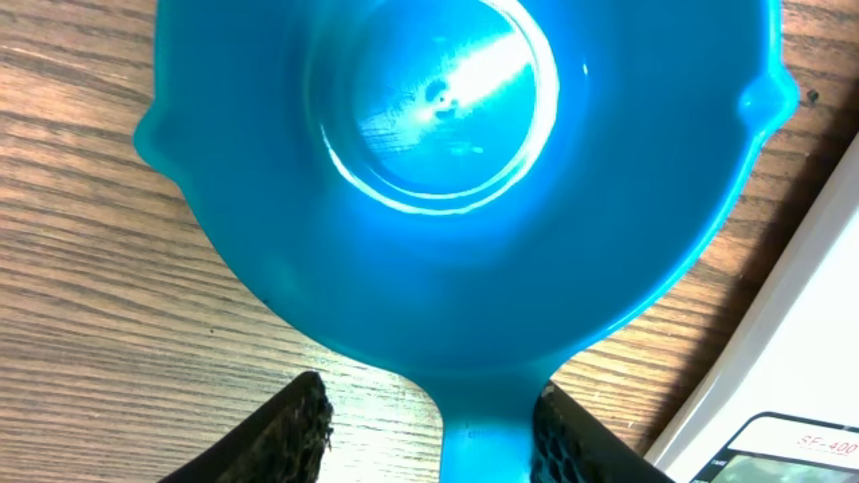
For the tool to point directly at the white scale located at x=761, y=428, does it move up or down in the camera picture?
Down
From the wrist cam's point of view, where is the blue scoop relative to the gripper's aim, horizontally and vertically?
0.008 meters right, 0.043 meters up
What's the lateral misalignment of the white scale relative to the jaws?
0.100 meters right
